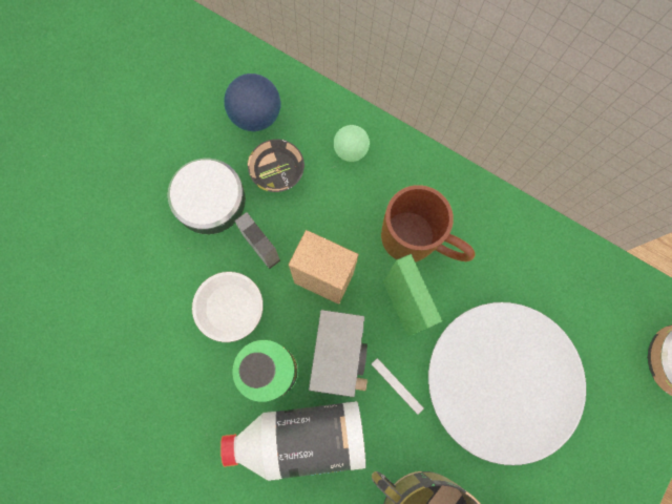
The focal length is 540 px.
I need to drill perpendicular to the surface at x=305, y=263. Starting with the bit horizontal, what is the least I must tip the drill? 90 deg.
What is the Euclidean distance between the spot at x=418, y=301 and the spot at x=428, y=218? 6 inches.
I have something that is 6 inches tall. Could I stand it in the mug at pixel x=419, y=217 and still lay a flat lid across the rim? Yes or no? No.
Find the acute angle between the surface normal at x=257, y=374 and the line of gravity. 0 deg.
